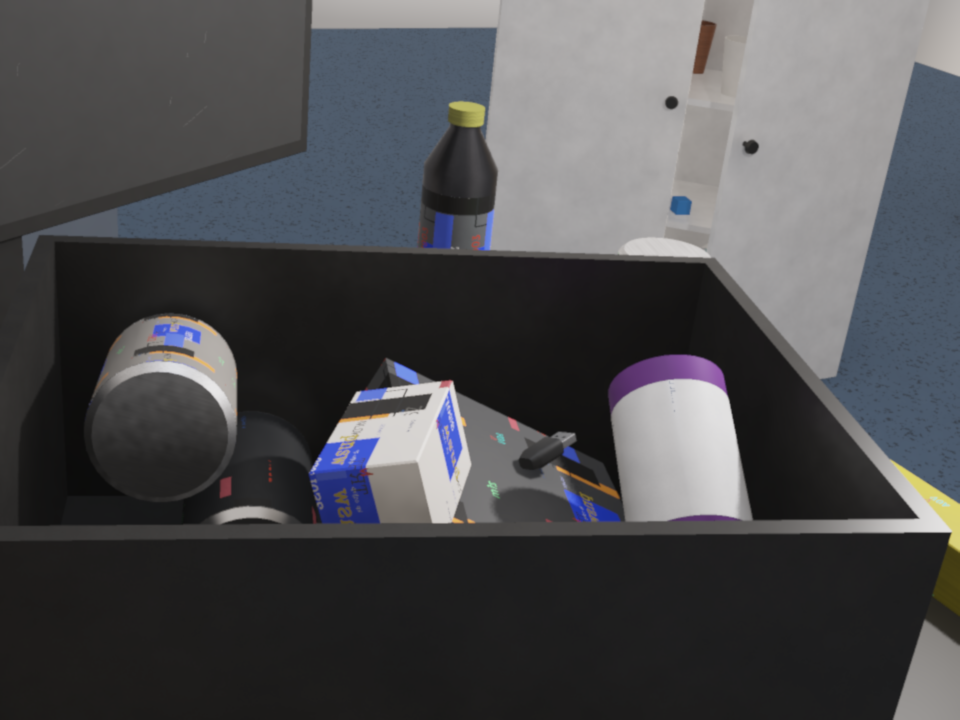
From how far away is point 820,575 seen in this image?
0.52 meters

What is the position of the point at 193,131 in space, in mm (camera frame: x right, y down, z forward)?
(-210, -168, 923)

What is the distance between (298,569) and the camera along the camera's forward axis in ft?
1.55

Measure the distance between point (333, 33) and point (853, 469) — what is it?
16.594 ft

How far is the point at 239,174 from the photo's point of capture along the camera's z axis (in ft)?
11.74

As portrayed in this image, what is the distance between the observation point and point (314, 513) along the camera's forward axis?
2.270 feet

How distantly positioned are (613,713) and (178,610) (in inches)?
7.39

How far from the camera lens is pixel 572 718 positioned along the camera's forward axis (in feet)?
1.74

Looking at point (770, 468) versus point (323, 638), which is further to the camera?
point (770, 468)

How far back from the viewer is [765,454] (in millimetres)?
678

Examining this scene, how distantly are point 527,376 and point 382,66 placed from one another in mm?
4308

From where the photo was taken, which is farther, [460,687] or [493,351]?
[493,351]

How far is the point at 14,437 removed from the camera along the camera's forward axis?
23.05 inches

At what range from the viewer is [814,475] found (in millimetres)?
620

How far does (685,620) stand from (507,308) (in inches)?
11.48

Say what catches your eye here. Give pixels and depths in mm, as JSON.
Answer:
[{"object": "bottle", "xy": [459, 185], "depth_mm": 1042}, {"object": "plug", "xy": [545, 450], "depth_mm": 674}]

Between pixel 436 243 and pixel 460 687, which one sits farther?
pixel 436 243

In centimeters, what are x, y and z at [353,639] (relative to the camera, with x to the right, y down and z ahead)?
(-4.9, 10.9, 49.2)
